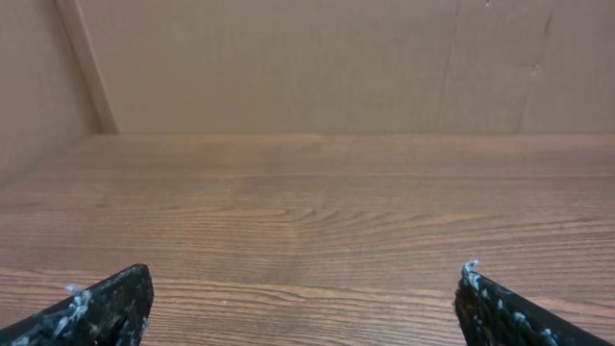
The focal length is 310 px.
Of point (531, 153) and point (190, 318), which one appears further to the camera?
point (531, 153)

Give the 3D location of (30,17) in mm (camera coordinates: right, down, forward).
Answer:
(-505, -283, 562)

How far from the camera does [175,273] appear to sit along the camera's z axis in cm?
32.4

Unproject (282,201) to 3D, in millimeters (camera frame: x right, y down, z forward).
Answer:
(-35, 38, 430)

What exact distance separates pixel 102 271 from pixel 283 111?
40.4 centimetres

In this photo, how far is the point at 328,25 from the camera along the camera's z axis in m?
0.54

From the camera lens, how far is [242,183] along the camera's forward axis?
18.74 inches

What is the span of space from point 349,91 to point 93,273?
0.47m

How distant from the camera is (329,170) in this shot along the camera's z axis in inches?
19.47

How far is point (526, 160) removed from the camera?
1.616 ft

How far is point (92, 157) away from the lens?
58.3 cm

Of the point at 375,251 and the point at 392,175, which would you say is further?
the point at 392,175

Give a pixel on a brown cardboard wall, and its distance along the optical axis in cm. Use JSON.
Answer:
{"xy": [287, 66], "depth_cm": 57.7}

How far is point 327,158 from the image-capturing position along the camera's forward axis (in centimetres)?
53.1

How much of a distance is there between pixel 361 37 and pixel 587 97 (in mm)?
412

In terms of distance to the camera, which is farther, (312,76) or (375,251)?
(312,76)

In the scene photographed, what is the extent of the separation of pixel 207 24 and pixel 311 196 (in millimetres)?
374

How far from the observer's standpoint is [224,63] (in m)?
0.59
